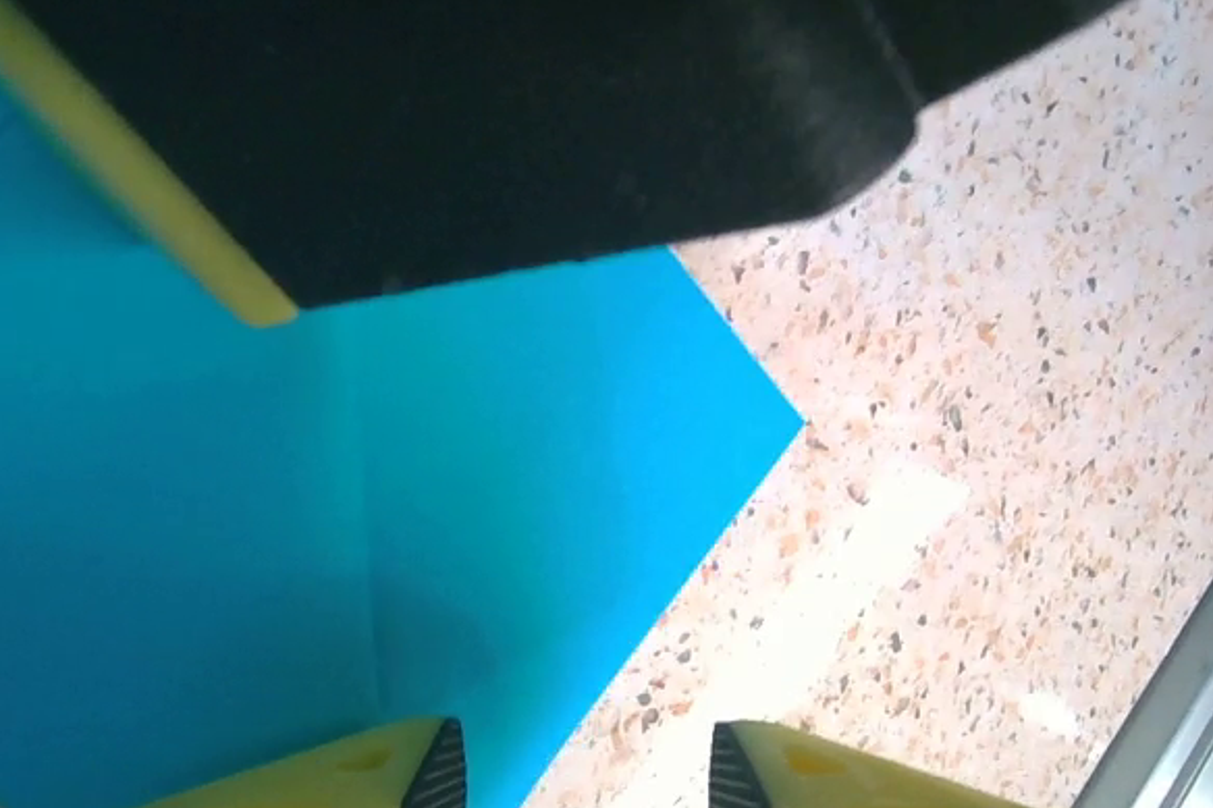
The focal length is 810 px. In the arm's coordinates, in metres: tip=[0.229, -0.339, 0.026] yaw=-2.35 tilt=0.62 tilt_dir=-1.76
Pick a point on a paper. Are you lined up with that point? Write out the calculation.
Paper: at (437, 507)
Spot straight below the gripper: (527, 684)
Gap right in the image ≈ -0.012 m
Gap up in the image ≈ 0.025 m
Image right, in the arm's axes = (cos(yaw), sin(yaw)) = (cos(-2.35), sin(-2.35)) = (-0.703, -0.711)
Image up, in the arm's axes = (-sin(yaw), cos(yaw)) = (0.711, -0.703)
Move = gap right × image right + gap up × image up = -0.012 × (-0.703, -0.711) + 0.025 × (0.711, -0.703) = (0.026, -0.009) m
Target = tip + move = (0.229, -0.339) + (0.026, -0.009) = (0.255, -0.348) m
Distance to move = √(0.026² + (-0.009)²) = 0.028 m
Lined up (within 0.02 m)? 0.028 ≥ 0.02, so no
